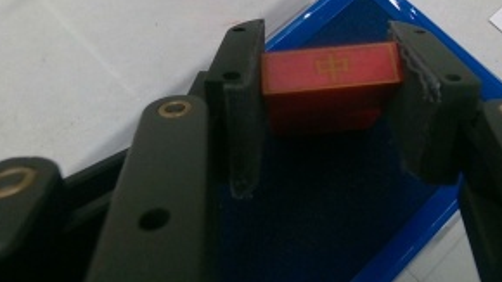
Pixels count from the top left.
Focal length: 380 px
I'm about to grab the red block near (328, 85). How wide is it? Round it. 3cm
